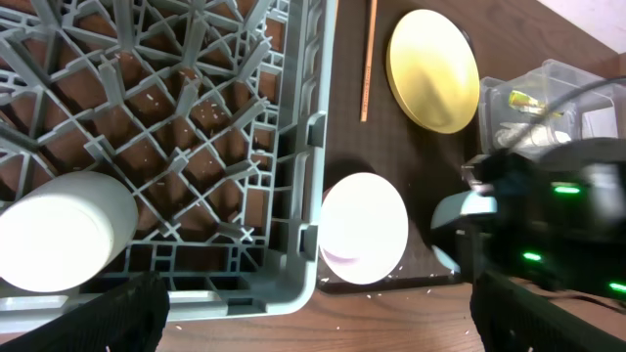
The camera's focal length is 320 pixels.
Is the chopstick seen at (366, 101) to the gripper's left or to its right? right
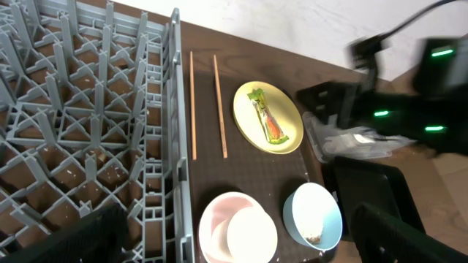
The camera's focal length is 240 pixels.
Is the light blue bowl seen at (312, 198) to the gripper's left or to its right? right
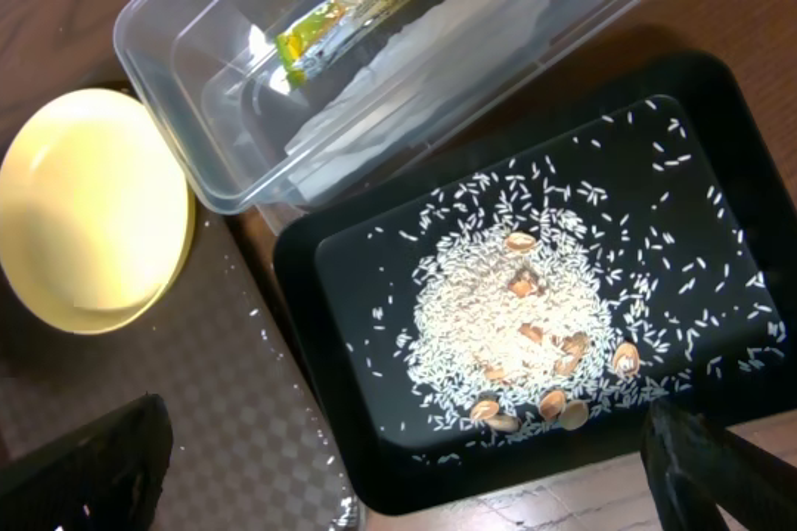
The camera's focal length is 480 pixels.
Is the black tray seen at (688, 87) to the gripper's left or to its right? right
